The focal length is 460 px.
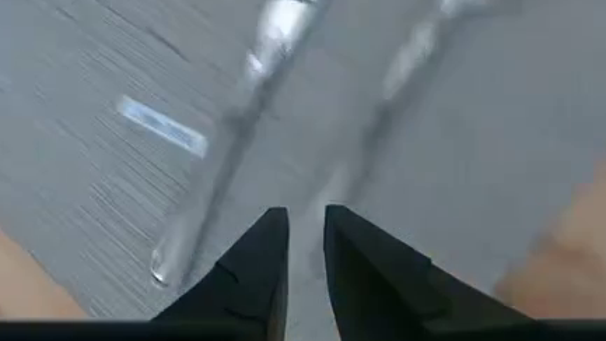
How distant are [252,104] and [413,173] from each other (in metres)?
0.067

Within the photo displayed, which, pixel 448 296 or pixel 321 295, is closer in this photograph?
pixel 448 296

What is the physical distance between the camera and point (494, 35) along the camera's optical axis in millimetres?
152

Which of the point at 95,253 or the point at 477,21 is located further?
the point at 95,253

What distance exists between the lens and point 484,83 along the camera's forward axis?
0.155 m

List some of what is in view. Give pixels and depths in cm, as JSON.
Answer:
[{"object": "knife", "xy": [258, 60], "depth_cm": 17.7}]

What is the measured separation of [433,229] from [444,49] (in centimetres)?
6.2

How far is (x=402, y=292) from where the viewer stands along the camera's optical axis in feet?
0.217

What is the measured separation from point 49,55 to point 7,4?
0.040 m

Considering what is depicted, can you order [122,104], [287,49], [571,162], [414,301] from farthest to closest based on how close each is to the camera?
[122,104] → [287,49] → [571,162] → [414,301]

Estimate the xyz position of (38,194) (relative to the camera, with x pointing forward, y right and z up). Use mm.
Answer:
(222, -137, -13)

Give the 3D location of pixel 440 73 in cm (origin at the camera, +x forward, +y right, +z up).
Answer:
(15.8, 4.6, 3.3)

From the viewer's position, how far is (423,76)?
16.0 centimetres

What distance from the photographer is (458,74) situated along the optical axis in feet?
0.514

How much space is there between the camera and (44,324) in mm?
33

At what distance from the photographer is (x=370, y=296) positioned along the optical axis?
76mm

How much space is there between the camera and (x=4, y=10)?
217mm

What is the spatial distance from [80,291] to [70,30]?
129 mm
